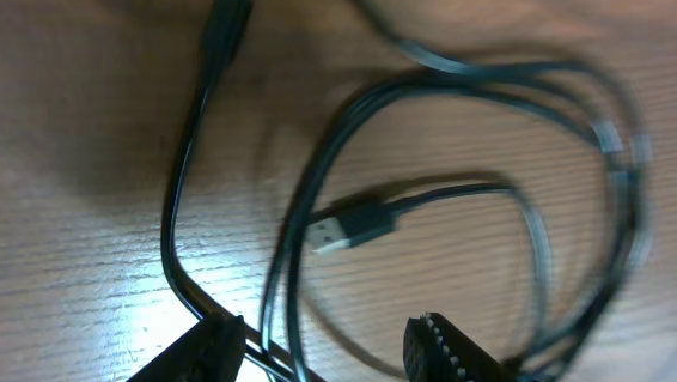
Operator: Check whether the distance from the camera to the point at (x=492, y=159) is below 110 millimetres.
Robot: no
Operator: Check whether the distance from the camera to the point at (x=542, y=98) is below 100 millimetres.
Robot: no
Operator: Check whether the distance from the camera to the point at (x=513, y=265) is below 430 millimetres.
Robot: yes
